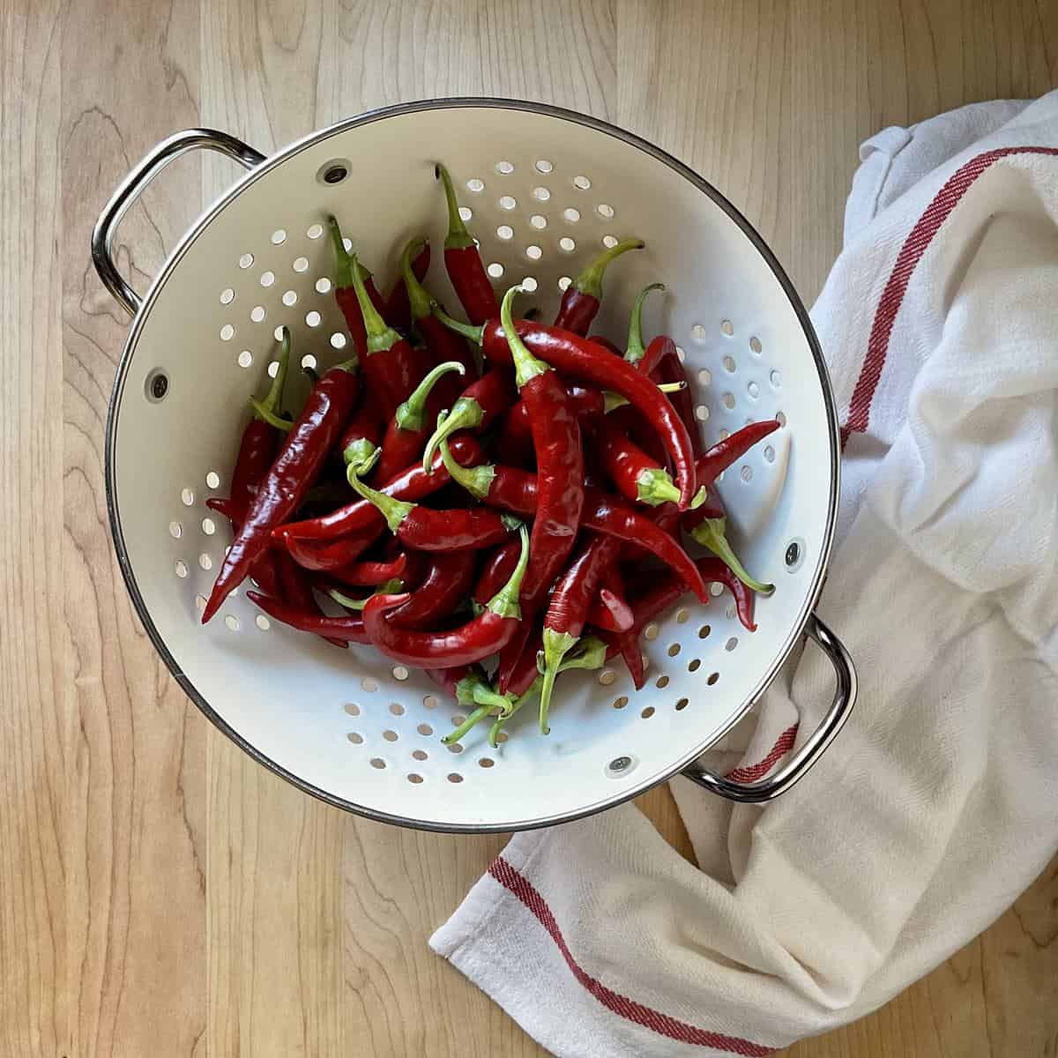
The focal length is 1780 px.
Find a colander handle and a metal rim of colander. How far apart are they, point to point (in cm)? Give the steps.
Colander handle: pixel (809, 745), depth ≈ 63.6 cm
Metal rim of colander: pixel (331, 133), depth ≈ 60.7 cm
Difference in the image plane ≈ 27.0 cm
Depth difference = 63.6 - 60.7 = 2.9 cm
Distance = sqrt(difference in the image plane^2 + depth difference^2) = sqrt(27.0^2 + 2.9^2) = 27.2 cm
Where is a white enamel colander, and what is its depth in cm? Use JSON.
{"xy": [525, 242], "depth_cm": 69.9}
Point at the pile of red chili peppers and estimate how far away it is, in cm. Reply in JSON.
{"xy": [481, 483], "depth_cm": 65.2}
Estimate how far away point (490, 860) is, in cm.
74.7
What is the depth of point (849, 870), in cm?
72.1
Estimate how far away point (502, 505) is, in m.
0.661
